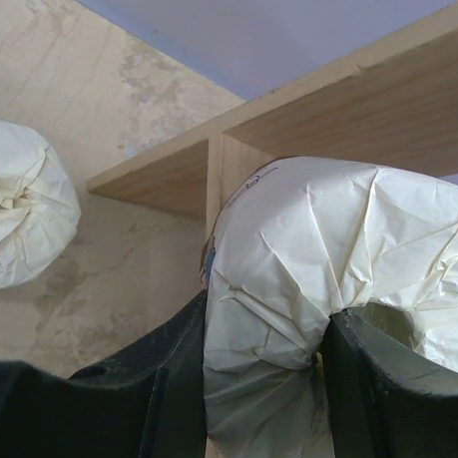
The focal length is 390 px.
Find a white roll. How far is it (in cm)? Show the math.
Position in the image: (6, 234)
Endpoints: (12, 125), (12, 284)
Span in pixels = 284 - 125 = 159 px
Real span ≈ 10.9 cm
Distance = focal length * real span / span in pixels = 390 * 10.9 / 159 = 26.7 cm
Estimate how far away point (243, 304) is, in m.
0.116
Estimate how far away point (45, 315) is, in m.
0.370
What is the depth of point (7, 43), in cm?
37.1
